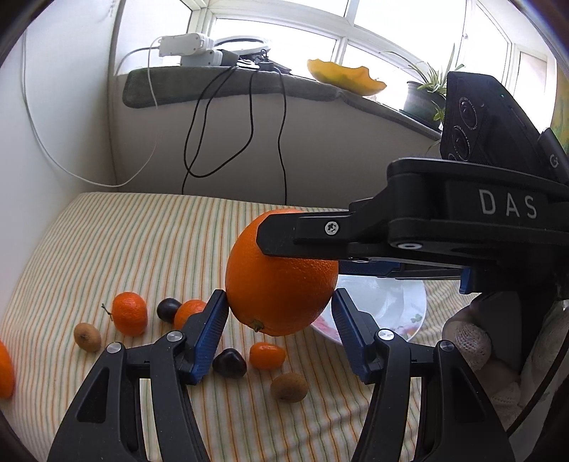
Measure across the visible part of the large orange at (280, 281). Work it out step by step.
Physical size ≈ 5.7 cm
Endpoints: (242, 232), (312, 322)
Size in the image = √((312 - 242)² + (322 - 232)²) = 114 px
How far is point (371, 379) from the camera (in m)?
0.060
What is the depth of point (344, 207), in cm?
52.9
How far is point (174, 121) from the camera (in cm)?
33.5
